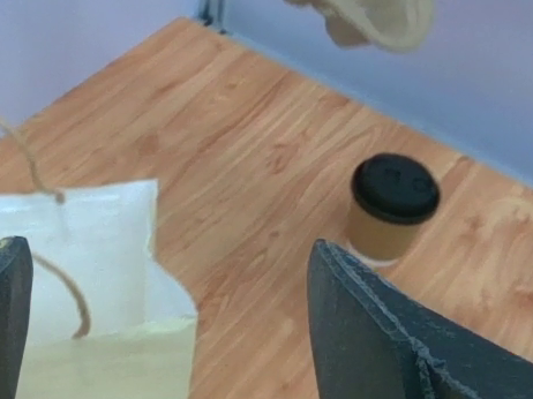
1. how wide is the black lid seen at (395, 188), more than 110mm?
no
